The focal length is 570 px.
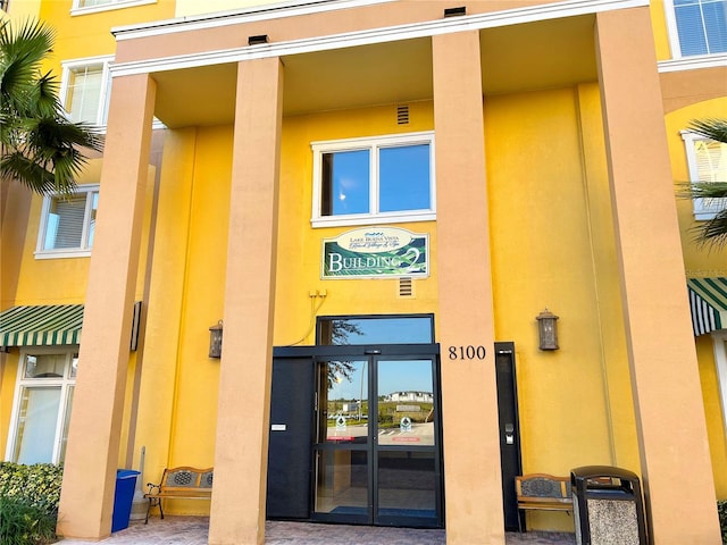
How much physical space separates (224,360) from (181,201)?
428 cm

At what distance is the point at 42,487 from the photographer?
28.5ft

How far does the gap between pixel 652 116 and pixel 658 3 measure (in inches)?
153

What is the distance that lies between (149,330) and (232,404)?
11.2 ft

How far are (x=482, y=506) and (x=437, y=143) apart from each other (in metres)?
4.86

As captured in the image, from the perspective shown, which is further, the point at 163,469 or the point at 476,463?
the point at 163,469

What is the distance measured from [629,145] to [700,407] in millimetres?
3444

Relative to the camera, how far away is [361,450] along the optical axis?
9.19 meters

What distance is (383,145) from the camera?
34.8 ft

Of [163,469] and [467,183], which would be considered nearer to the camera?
[467,183]

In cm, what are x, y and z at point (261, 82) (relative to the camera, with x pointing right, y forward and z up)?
(-161, 904, 301)

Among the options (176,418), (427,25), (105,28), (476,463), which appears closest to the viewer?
(476,463)

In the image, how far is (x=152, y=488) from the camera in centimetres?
968

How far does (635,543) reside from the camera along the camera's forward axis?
6.53m

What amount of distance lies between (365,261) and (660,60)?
6090 mm

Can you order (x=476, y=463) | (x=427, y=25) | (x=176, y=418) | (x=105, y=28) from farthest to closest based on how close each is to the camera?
(x=105, y=28), (x=176, y=418), (x=427, y=25), (x=476, y=463)

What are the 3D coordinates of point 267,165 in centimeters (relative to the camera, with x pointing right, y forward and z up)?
(-146, 866, 163)

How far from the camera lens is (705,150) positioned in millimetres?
9430

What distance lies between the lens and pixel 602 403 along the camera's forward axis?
8.76 meters

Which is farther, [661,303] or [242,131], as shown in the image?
[242,131]

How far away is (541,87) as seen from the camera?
10062 mm

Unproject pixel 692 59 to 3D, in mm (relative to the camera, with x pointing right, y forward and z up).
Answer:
(5493, 9539, 3557)

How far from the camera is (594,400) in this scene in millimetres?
8797
